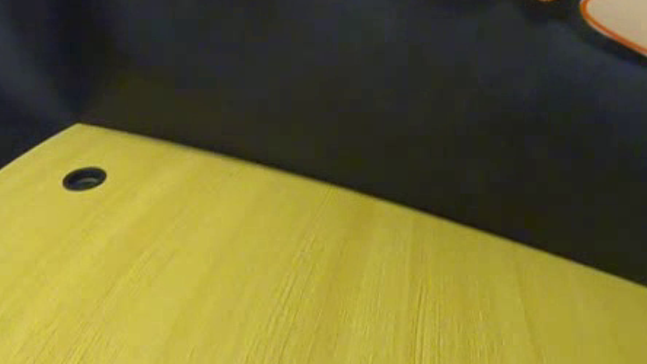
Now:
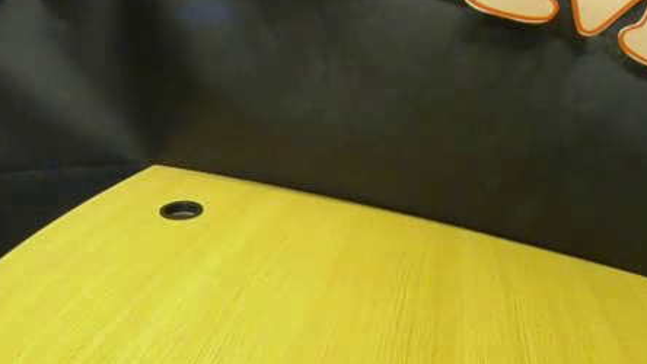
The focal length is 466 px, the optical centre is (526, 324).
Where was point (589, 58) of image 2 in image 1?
[543, 27]
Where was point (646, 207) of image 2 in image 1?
[590, 194]
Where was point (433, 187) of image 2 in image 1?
[352, 157]
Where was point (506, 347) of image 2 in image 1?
[396, 352]
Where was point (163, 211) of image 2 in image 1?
[67, 180]
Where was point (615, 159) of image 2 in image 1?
[561, 138]
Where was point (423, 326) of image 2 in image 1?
[305, 325]
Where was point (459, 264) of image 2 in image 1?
[368, 247]
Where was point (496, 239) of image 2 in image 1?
[419, 217]
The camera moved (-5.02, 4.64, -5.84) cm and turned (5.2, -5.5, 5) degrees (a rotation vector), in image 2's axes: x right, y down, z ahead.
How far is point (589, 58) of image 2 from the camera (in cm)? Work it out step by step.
In image 1: (543, 27)
Lens distortion: too large to triangulate
Depth ≈ 50.2 cm
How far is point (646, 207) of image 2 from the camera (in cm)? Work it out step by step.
In image 1: (590, 194)
Lens distortion: too large to triangulate
Depth ≈ 66.1 cm
